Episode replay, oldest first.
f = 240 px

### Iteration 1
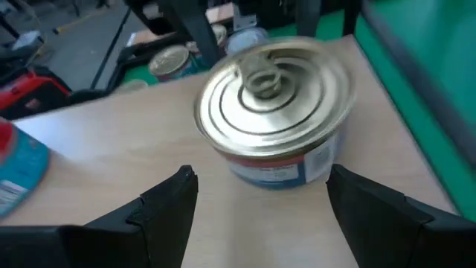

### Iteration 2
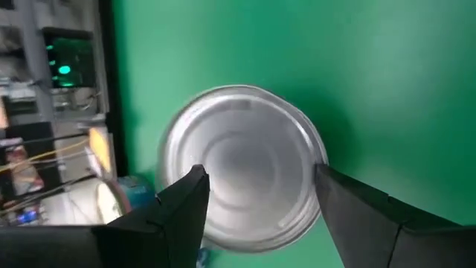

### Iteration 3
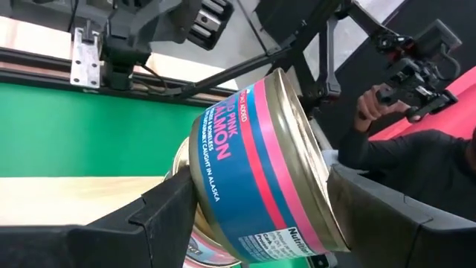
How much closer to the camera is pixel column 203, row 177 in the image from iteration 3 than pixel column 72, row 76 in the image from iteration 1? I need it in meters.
2.307
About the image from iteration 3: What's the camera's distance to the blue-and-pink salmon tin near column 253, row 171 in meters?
0.086
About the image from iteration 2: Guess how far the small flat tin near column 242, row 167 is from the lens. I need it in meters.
0.122
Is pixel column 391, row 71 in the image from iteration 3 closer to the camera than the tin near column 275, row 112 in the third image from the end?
Nope
